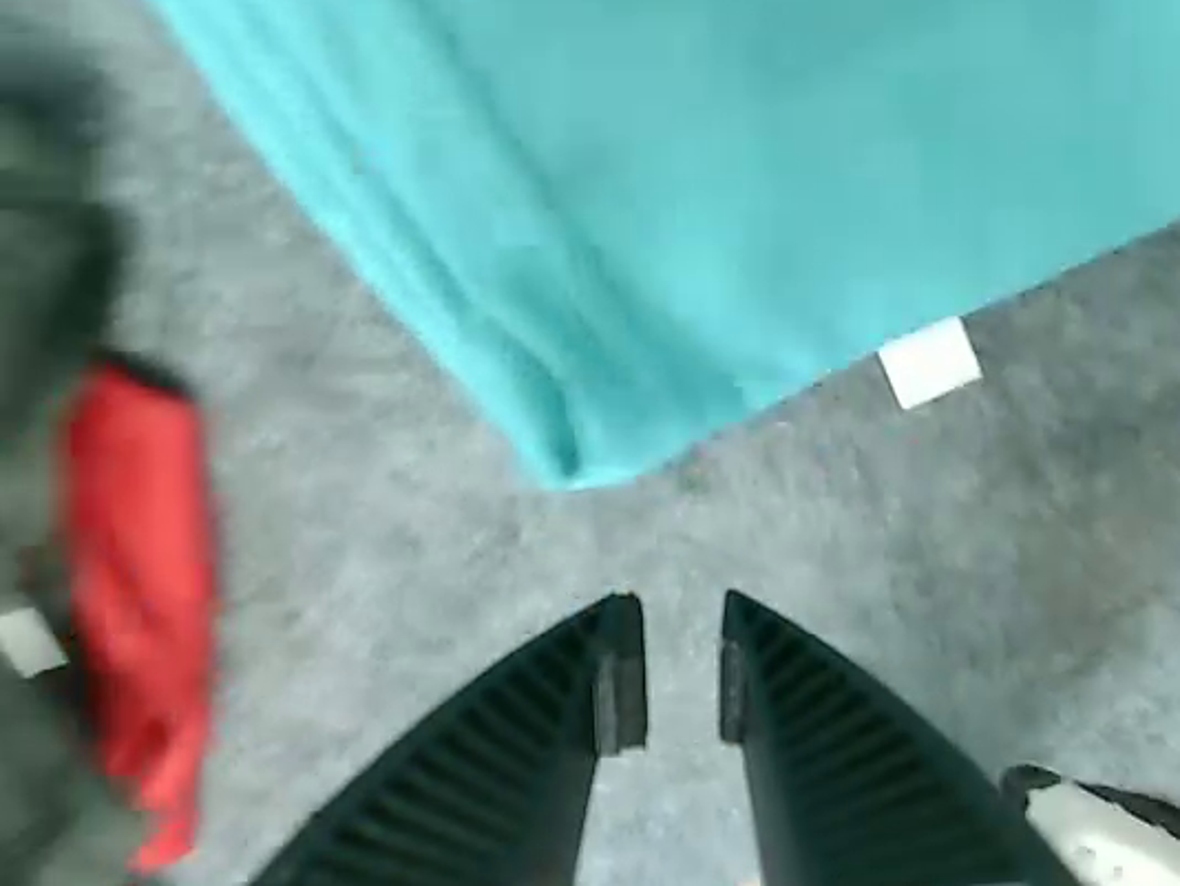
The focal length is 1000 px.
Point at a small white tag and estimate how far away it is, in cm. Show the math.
Location: (929, 365)
Endpoints: (890, 380), (971, 345)
Size in the image = sqrt((971 - 890)^2 + (380 - 345)^2) = 88 px
Physical size ≈ 1.5 cm
Depth = focal length * physical size / size in the image = 1000 * 1.5 / 88 = 17.0 cm
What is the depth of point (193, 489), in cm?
18.5
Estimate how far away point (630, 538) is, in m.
0.19
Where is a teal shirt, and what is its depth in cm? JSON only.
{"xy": [843, 127], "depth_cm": 15.5}
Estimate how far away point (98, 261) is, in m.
0.17
